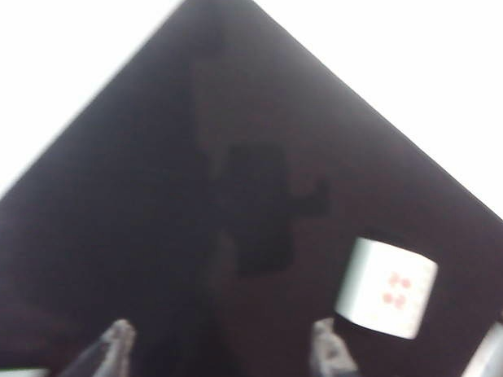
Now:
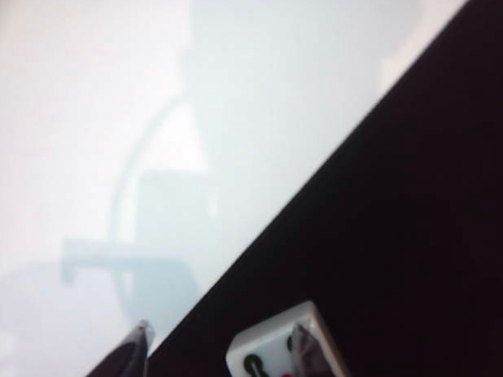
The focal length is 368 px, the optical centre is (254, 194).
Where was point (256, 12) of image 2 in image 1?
out of view
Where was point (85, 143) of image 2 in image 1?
out of view
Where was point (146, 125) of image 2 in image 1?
out of view
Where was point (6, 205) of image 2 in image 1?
out of view
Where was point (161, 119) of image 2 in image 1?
out of view
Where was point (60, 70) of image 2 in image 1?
out of view
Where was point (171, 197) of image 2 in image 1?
out of view
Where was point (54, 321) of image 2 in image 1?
out of view
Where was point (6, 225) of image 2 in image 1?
out of view
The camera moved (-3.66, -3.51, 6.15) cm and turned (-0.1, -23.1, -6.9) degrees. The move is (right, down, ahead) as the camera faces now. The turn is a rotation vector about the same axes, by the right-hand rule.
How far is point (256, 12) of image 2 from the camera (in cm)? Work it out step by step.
Match in image 1: out of view, so can't triangulate
Depth ~ 14.1 cm
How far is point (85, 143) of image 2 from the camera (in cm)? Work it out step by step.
Match in image 1: out of view, so can't triangulate
Depth ~ 15.2 cm
